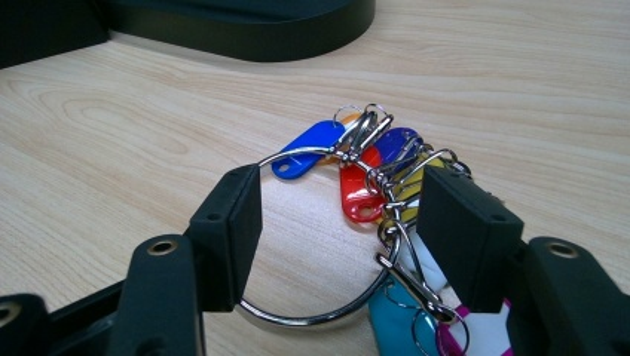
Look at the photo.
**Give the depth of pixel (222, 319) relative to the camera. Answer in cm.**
It's 12.8 centimeters away.

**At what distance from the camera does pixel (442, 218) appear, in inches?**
Its depth is about 3.3 inches.

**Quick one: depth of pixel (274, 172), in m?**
Around 0.171 meters.

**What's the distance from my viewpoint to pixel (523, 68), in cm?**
I'd say 21.2 centimeters.

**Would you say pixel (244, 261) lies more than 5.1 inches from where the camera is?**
no

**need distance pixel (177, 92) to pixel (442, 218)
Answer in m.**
approx 0.209 meters

